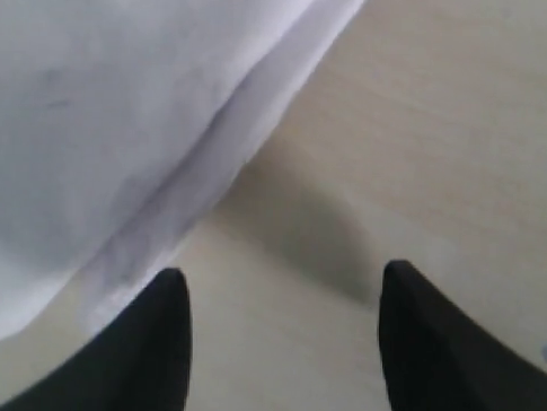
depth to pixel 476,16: 111 millimeters
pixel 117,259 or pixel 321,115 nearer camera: Pixel 321,115
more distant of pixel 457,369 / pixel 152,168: Pixel 152,168
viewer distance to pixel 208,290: 152 millimeters
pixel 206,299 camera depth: 153 millimeters
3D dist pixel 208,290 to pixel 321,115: 58 millimeters
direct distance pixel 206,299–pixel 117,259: 30 millimeters
